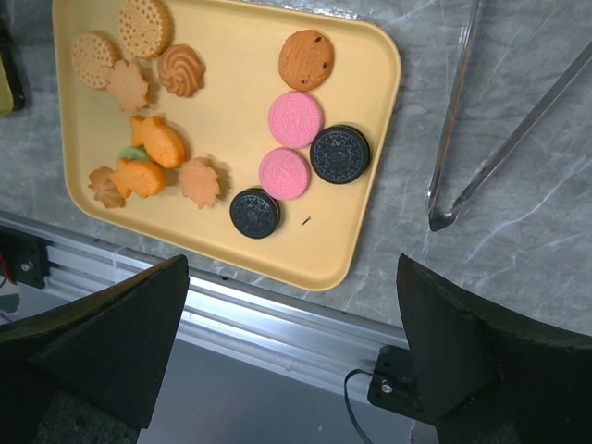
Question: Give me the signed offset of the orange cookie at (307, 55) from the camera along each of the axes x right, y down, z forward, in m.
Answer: 0.003, -0.122, 0.270

